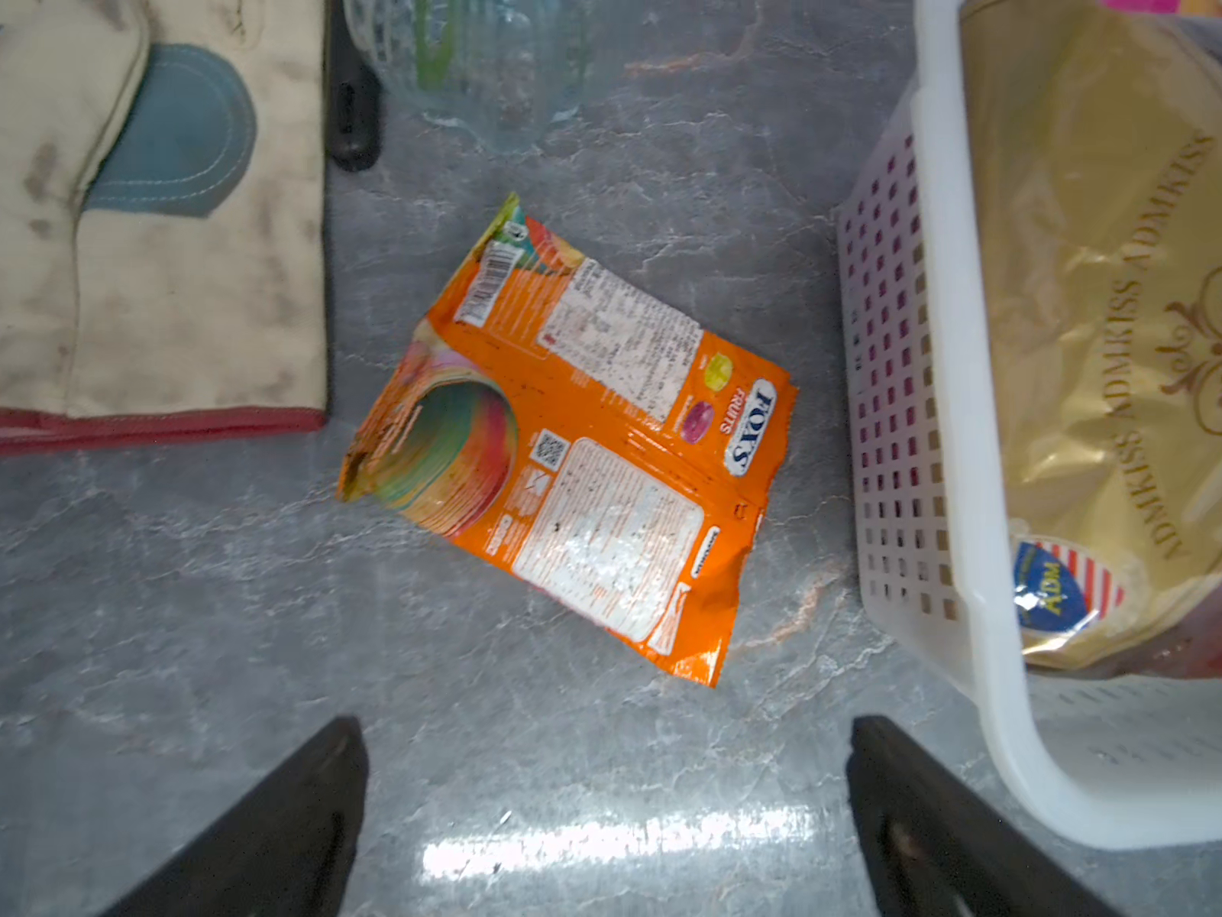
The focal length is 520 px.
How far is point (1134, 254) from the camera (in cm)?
13.8
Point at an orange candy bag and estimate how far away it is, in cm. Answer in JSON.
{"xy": [576, 434], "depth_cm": 20.0}
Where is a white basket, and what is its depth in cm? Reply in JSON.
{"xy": [1136, 762], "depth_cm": 15.1}
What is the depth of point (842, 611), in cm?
24.3
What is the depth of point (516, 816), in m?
0.207
